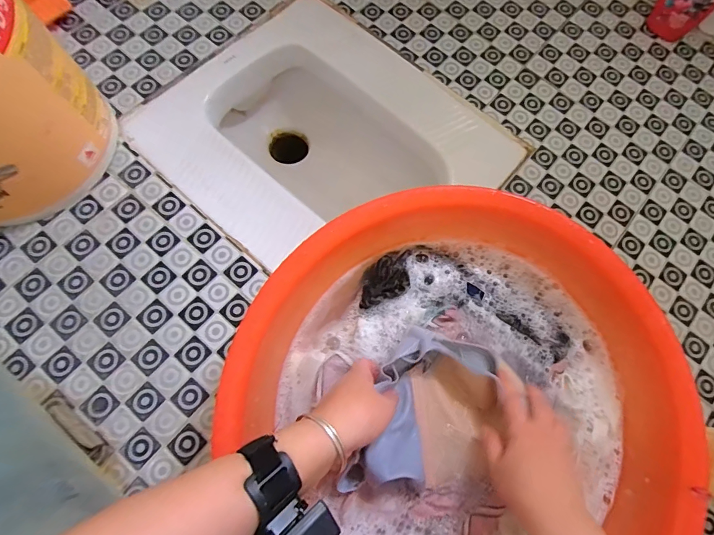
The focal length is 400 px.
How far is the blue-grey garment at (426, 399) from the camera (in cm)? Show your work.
Edges: (417, 326), (417, 484)
True size ~ 17.0 cm
Size in the image = 484 - 326 = 158 px
Depth = focal length * true size / size in the image = 400 * 17.0 / 158 = 43.0 cm
